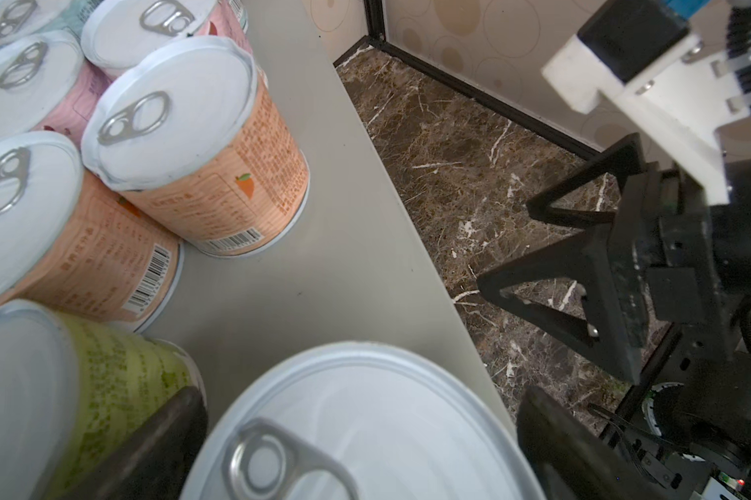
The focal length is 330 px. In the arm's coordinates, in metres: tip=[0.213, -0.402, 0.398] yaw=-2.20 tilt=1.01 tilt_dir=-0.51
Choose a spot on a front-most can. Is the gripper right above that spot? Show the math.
Front-most can: at (352, 435)
Going straight down, the gripper lands at: (356, 411)
Gap right in the image ~ 0.003 m
Gap up in the image ~ -0.005 m
Image right, in the arm's axes = (cos(yaw), sin(yaw)) = (cos(-2.20), sin(-2.20)) = (-0.589, -0.808)
Image up, in the arm's axes = (-sin(yaw), cos(yaw)) = (0.808, -0.589)
Move = gap right * image right + gap up * image up = 0.003 * (-0.589, -0.808) + (-0.005) * (0.808, -0.589) = (-0.006, 0.001) m
Goal = tip + move = (0.213, -0.402) + (-0.006, 0.001) = (0.207, -0.401) m
Length of the move = sqrt((-0.006)**2 + 0.001**2) = 0.006 m
Lined up (within 0.02 m)? 0.006 < 0.02, so yes
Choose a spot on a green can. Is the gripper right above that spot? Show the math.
Green can: at (109, 385)
Going straight down, the gripper lands at: (356, 411)
Gap right in the image ~ -0.076 m
Gap up in the image ~ 0.007 m
Image right, in the arm's axes = (cos(yaw), sin(yaw)) = (cos(-2.20), sin(-2.20)) = (-0.589, -0.808)
Image up, in the arm's axes = (-sin(yaw), cos(yaw)) = (0.808, -0.589)
Move = gap right * image right + gap up * image up = -0.076 * (-0.589, -0.808) + 0.007 * (0.808, -0.589) = (0.050, 0.057) m
Goal = tip + move = (0.213, -0.402) + (0.050, 0.057) = (0.263, -0.345) m
Length of the move = sqrt(0.050**2 + 0.057**2) = 0.076 m
Lined up (within 0.02 m)? 0.076 >= 0.02, so no
